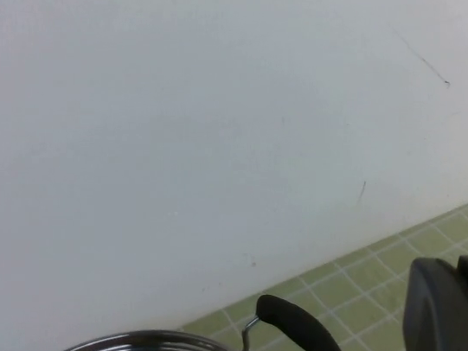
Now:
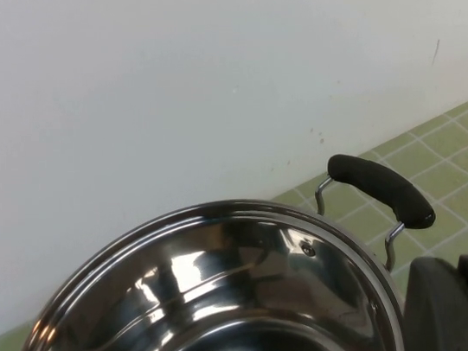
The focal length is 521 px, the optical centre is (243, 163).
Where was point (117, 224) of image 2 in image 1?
[40, 339]
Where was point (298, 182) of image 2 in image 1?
[227, 303]
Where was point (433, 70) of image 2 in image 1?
[358, 209]
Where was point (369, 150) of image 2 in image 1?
[297, 276]
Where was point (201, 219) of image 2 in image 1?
[128, 347]
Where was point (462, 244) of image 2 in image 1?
out of view
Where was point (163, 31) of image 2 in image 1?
[115, 162]
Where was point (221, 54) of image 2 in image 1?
[167, 185]
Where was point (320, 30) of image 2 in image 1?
[260, 170]
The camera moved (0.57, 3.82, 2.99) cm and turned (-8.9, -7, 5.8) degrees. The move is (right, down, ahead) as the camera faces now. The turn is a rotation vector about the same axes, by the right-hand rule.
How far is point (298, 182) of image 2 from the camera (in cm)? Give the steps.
Same point in image 1: (227, 303)
Lens distortion: small
Without the rotation = (227, 303) rotated by (8.9, 7, -5.8) degrees = (300, 217)
Parallax in y = 217 - 182 = 35 px
Pixels from centre = 217 - 163 = 54 px
Depth = (focal length * move down - pixels from centre * move ahead) / parallax = (521 * 3.82 - 54 * 2.99) / 35 = (1990.22 - 161.46) / 35 = 1828.76 / 35 = 52.3 cm
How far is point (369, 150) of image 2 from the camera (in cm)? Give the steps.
Same point in image 1: (297, 276)
Lens distortion: small
Without the rotation = (297, 276) rotated by (8.9, 7, -5.8) degrees = (368, 186)
Parallax in y = 186 - 150 = 36 px
Pixels from centre = 186 - 163 = 23 px
Depth = (focal length * move down - pixels from centre * move ahead) / parallax = (521 * 3.82 - 23 * 2.99) / 36 = (1990.22 - 68.77) / 36 = 1921.45 / 36 = 53.4 cm
